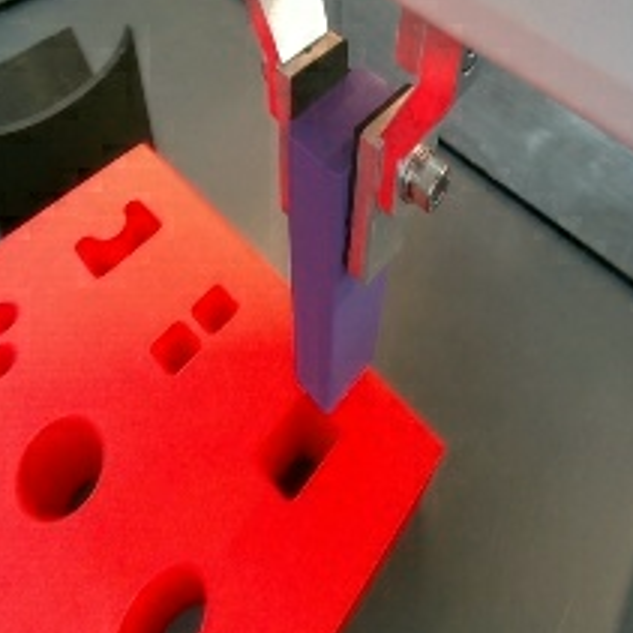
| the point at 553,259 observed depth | 33.4 centimeters. |
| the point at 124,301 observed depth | 23.6 centimeters. |
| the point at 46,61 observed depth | 36.0 centimeters. |
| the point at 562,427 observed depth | 27.4 centimeters. |
